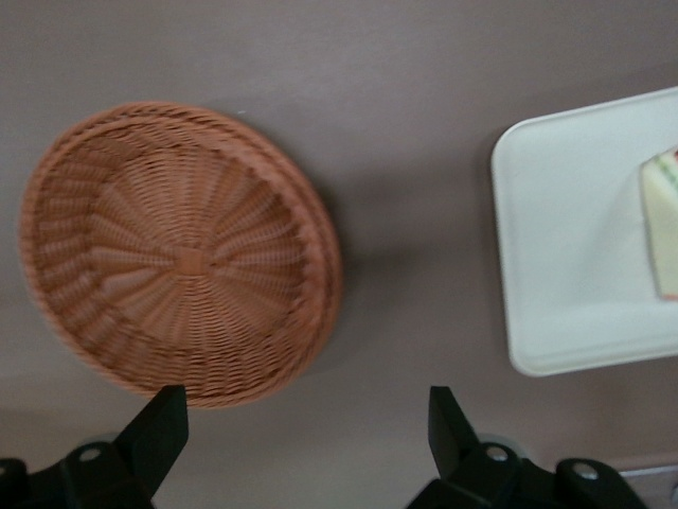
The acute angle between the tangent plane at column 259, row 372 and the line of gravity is 33 degrees.
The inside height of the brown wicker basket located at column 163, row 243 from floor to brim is 2 inches.
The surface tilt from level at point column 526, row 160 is 0 degrees.
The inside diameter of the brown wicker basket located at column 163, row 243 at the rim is 11 inches.
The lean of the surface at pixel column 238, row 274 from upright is 89 degrees.
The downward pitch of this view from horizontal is 71 degrees.
